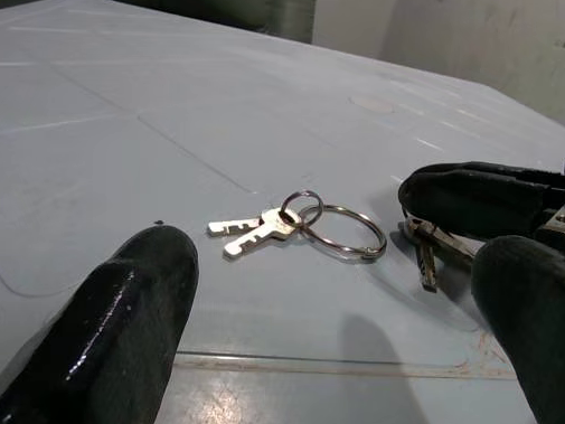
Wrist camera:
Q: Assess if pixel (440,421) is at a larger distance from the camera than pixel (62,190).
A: no
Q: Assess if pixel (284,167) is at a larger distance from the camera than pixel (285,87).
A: no
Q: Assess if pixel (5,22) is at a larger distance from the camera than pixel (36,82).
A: yes
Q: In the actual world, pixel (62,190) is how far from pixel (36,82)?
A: 147 mm
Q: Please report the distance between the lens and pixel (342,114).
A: 397 mm
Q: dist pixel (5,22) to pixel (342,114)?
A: 312 mm
